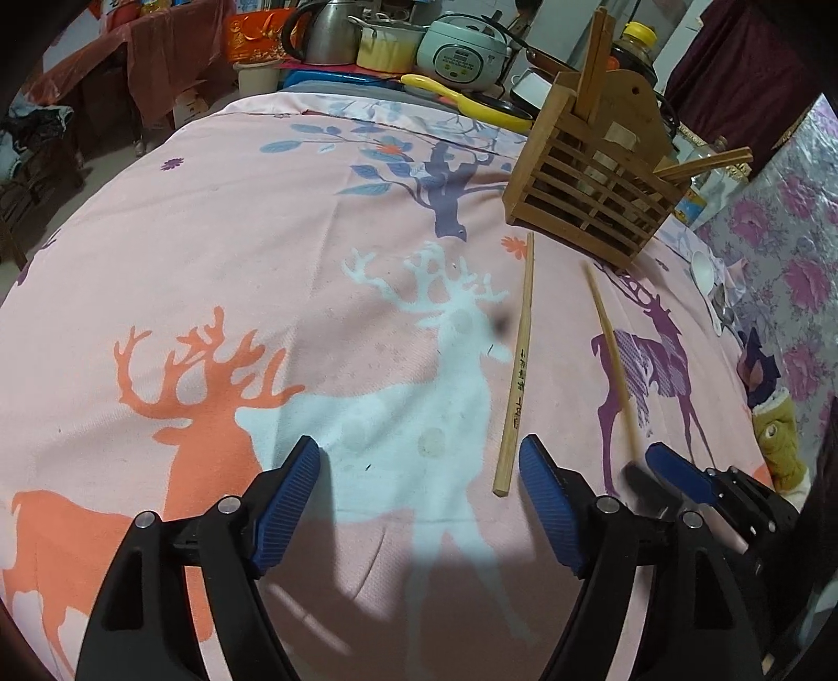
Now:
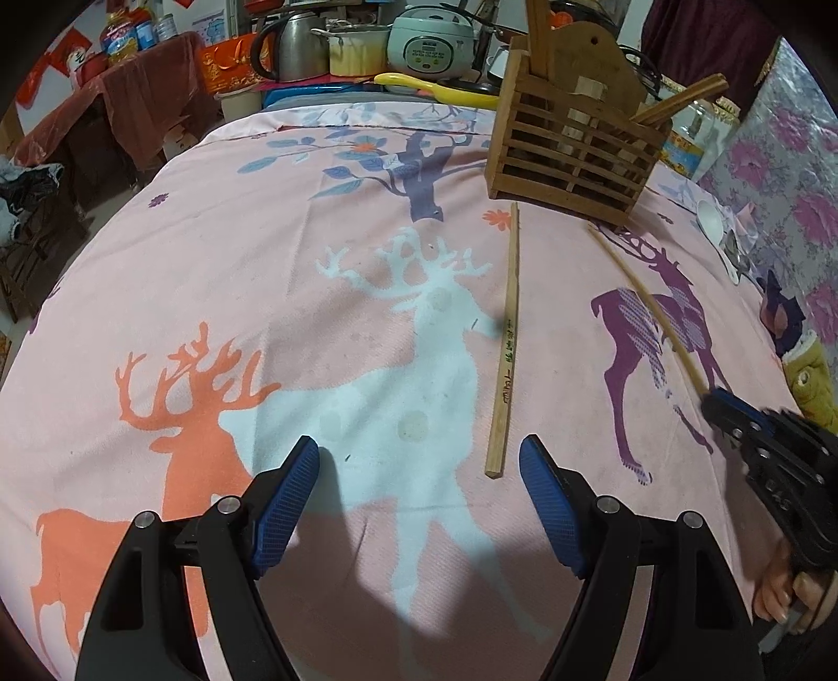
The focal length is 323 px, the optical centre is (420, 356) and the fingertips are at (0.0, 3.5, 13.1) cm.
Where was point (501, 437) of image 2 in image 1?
[509, 460]
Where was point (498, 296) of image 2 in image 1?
[512, 325]
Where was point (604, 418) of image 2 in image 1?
[594, 449]
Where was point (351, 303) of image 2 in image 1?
[379, 312]
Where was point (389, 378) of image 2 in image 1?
[413, 394]
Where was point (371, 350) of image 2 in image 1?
[395, 363]
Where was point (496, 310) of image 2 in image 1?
[510, 339]
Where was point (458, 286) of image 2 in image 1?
[478, 310]
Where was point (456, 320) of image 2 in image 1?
[475, 344]
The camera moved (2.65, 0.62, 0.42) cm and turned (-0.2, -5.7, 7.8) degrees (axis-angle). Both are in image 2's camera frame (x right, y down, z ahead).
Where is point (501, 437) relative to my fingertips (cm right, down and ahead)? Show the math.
Same point in image 1: (509, 460)
Lens distortion: small
Corrected for the turn = (509, 460) rotated by (0.2, 5.7, -7.8) degrees = (558, 447)
Disparity in x = 558 - 501 = 57 px
Pixels from centre = 558 - 420 = 138 px
Depth = (focal length × move right - pixels from centre × move ahead) / disparity = (323 × 2.65 - 138 × 0.42) / 57 = (855.95 - 57.96) / 57 = 797.99 / 57 = 14.0 cm
Right of the camera = (x - centre x) × depth / focal length = (501 - 420) × 14.0 / 323 = 3.5 cm
Down from the camera = (y - centre y) × depth / focal length = (437 - 356) × 14.0 / 323 = 3.5 cm
Offset = (right, down, depth) - fingertips = (3.5, 3.5, 14.0) - (0.0, 3.5, 13.1) = (3.5, 0.0, 0.9) cm
Between the fingers? maybe
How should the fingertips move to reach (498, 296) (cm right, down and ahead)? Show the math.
Same point in image 1: (512, 325)
Lens distortion: small
Corrected for the turn = (512, 325) rotated by (0.2, 5.7, -7.8) degrees = (542, 308)
Disparity in x = 542 - 498 = 44 px
Pixels from centre = 542 - 420 = 122 px
Depth = (focal length × move right - pixels from centre × move ahead) / disparity = (323 × 2.65 - 122 × 0.42) / 44 = (855.95 - 51.24) / 44 = 804.71 / 44 = 18.3 cm
Right of the camera = (x - centre x) × depth / focal length = (498 - 420) × 18.3 / 323 = 4.4 cm
Down from the camera = (y - centre y) × depth / focal length = (296 - 356) × 18.3 / 323 = -3.4 cm
Offset = (right, down, depth) - fingertips = (4.4, -3.4, 18.3) - (0.0, 3.5, 13.1) = (4.4, -6.9, 5.2) cm
Between the fingers? no
